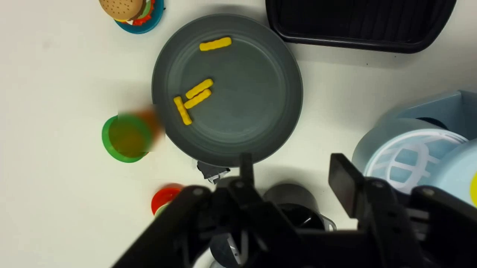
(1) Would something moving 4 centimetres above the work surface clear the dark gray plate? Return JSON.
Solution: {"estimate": true}
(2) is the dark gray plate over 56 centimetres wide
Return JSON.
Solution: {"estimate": false}
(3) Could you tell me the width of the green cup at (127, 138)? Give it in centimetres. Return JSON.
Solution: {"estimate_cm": 8.3}
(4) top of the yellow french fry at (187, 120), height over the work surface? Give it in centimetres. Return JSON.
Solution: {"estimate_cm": 1.9}
